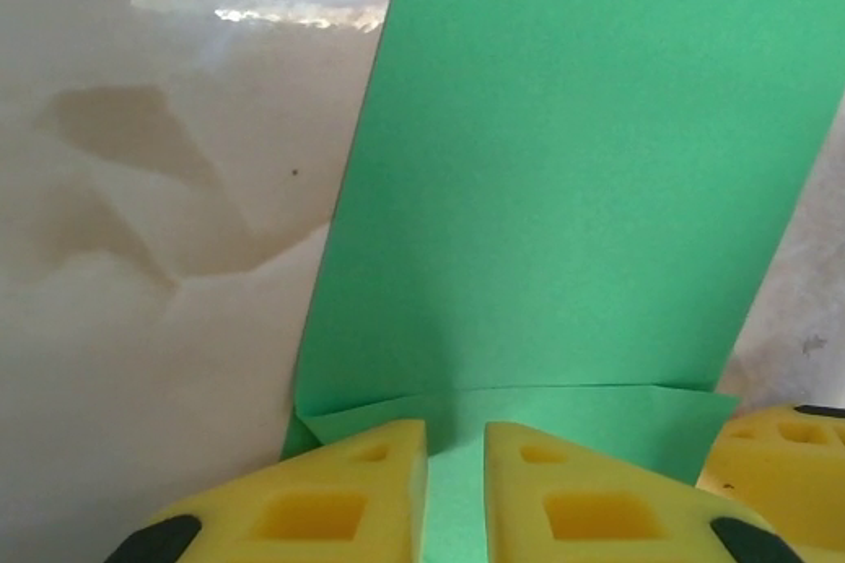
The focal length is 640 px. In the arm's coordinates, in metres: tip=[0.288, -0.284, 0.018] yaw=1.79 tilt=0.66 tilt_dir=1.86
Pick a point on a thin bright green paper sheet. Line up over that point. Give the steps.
Thin bright green paper sheet: pixel (634, 8)
Going straight down, the gripper lands at: (448, 441)
Gap right in the image ≈ 0.031 m
Gap up in the image ≈ 0.060 m
Image right, in the arm's axes = (cos(yaw), sin(yaw)) = (cos(1.79), sin(1.79)) = (-0.217, 0.976)
Image up, in the arm's axes = (-sin(yaw), cos(yaw)) = (-0.976, -0.217)
Move = gap right · image right + gap up · image up = 0.031 · (-0.217, 0.976) + 0.060 · (-0.976, -0.217) = (-0.065, 0.017) m
New position = tip + move = (0.288, -0.284) + (-0.065, 0.017) = (0.223, -0.267) m
Length of the move = √((-0.065)² + 0.017²) = 0.067 m
Lined up to begin with (within 0.02 m)? 0.067 ≥ 0.02, so no
